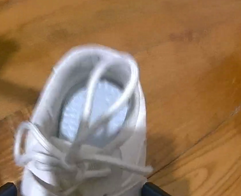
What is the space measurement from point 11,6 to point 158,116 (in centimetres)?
30.9

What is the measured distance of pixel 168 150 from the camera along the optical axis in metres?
0.254

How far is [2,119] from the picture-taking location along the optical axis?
0.238 metres

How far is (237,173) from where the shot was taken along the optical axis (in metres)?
0.255

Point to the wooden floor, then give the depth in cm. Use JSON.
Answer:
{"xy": [207, 56], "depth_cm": 33.4}

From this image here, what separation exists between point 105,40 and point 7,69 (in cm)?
14.7

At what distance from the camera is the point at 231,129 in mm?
282

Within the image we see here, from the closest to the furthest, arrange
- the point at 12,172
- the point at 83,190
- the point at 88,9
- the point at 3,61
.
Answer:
the point at 83,190 → the point at 12,172 → the point at 3,61 → the point at 88,9

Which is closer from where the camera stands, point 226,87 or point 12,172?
point 12,172

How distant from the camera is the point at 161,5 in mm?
373

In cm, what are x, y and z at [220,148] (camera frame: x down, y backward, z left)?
(6.2, -26.6, -13.9)

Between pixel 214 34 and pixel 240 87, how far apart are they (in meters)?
0.108

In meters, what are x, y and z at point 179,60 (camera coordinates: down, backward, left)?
(-0.058, -0.318, -0.091)

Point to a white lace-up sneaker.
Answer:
(86, 143)

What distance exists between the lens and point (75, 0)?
1.142 ft

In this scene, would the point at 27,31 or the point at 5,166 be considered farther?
the point at 27,31

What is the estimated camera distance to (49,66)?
28.0 cm

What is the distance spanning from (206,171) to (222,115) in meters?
0.088

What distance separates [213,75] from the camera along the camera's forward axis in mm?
318
